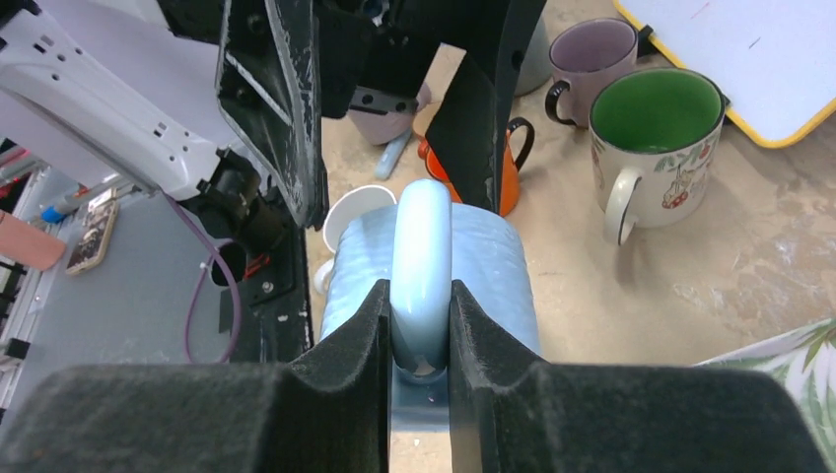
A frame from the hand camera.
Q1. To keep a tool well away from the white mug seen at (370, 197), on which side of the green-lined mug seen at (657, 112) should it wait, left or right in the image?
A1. right

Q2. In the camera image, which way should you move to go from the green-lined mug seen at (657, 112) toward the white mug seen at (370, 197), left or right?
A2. left

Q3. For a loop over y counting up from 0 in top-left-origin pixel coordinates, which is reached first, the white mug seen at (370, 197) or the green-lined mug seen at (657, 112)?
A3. the green-lined mug

